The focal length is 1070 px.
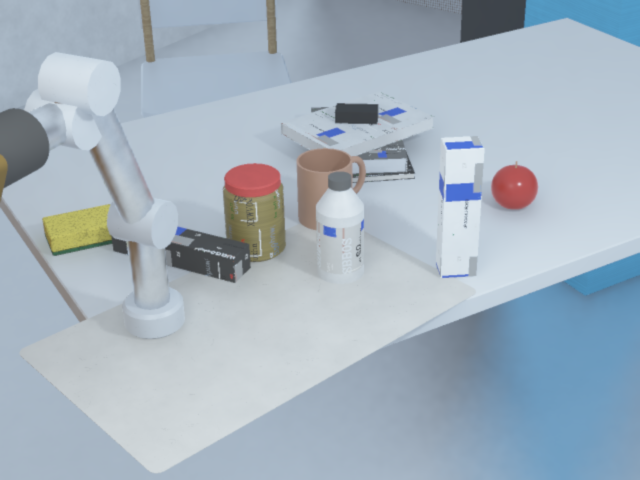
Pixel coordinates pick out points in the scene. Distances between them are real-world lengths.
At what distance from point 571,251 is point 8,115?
0.789 m

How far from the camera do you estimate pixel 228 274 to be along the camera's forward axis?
1.405 meters

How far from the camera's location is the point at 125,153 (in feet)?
3.801

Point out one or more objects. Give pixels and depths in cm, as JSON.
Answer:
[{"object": "sponge", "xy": [77, 230], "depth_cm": 147.8}, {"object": "box", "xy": [459, 206], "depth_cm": 135.6}]

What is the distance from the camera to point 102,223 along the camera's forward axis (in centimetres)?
149.3

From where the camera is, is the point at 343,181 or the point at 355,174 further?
the point at 355,174

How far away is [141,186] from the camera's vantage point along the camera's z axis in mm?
1200

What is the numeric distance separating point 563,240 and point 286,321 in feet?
1.387

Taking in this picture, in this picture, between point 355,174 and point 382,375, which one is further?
point 382,375

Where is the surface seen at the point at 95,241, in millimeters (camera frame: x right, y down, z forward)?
(-312, 2, 1491)

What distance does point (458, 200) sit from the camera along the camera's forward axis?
1.352 metres

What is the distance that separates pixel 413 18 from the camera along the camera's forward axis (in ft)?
16.475

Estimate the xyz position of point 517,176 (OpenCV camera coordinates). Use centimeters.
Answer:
(28.2, -9.1, 153.1)

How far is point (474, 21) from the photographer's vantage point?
3368 mm

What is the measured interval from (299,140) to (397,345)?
1.205 m

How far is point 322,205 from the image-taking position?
53.72 inches

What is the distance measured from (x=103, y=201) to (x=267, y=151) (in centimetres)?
29.0

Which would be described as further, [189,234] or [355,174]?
[355,174]
